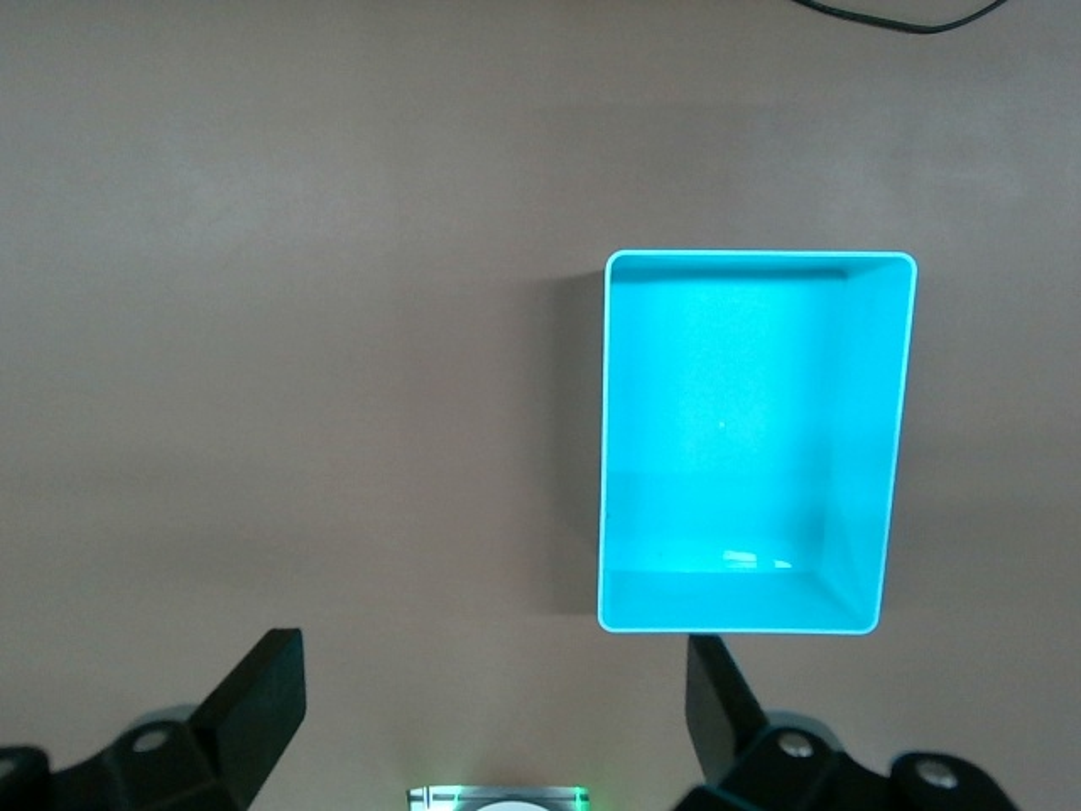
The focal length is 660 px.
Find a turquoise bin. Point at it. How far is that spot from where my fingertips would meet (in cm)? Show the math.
Where the fingertips would meet: pixel (501, 646), depth ~ 16.4 cm
Turquoise bin: pixel (755, 364), depth ~ 59.6 cm
Forward = object depth - fingertip depth = 59.6 - 16.4 = 43.2 cm
Right of the fingertips ~ 20.3 cm
Down from the fingertips ~ -10.0 cm
Distance = sqrt(forward**2 + right**2 + down**2) = sqrt(43.2**2 + 20.3**2 + (-10.0)**2) = 48.8 cm
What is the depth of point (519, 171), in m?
0.57
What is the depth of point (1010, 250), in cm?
57.4
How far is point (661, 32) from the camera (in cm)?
54.8
